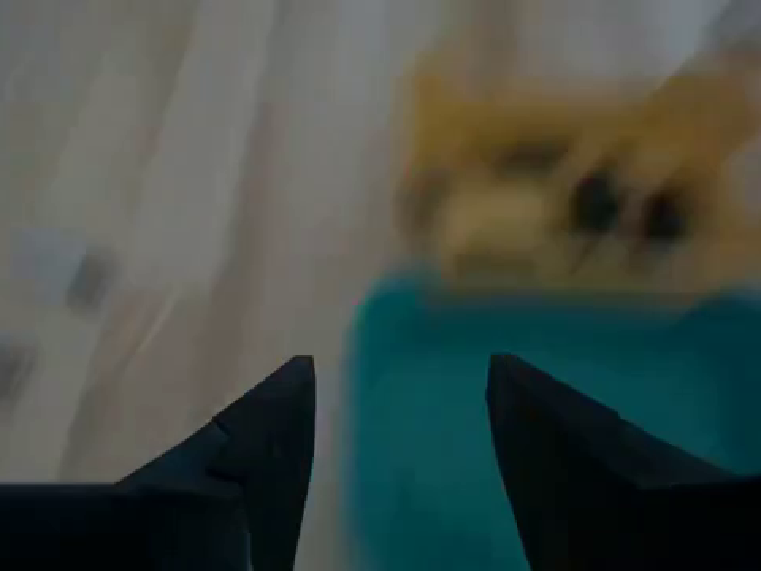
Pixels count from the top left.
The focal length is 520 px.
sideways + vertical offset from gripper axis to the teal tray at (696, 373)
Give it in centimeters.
The gripper should go 12.8 cm right and 4.7 cm down.
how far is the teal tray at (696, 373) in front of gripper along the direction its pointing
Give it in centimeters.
Close to 8.2 cm.
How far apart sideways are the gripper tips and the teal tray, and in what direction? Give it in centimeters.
Approximately 12.8 cm right.
